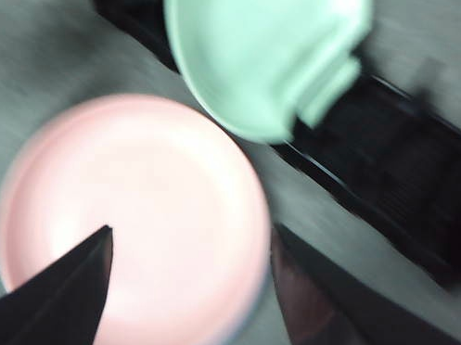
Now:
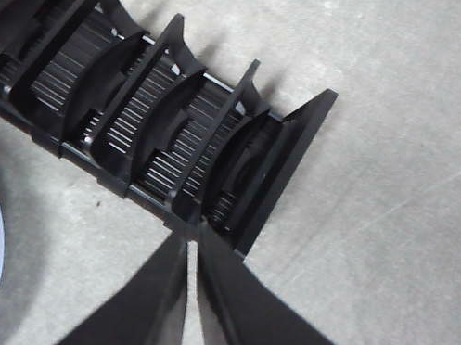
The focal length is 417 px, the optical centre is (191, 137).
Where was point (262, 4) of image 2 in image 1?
out of view
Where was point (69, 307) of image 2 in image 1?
hidden
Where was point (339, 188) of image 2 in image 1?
out of view
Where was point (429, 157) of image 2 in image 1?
out of view
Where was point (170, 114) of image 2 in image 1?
[404, 148]
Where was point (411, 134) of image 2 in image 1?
out of view
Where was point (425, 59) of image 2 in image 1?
out of view
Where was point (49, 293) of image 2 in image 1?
hidden
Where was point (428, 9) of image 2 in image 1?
out of view
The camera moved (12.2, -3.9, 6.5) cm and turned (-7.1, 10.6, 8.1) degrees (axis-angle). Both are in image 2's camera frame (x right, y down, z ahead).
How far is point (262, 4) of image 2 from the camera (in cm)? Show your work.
Same point in image 1: out of view, so can't triangulate
Depth by eye ≈ 36.2 cm
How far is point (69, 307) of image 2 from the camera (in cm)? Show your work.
Same point in image 1: hidden, so can't triangulate
Depth by eye ≈ 28.2 cm
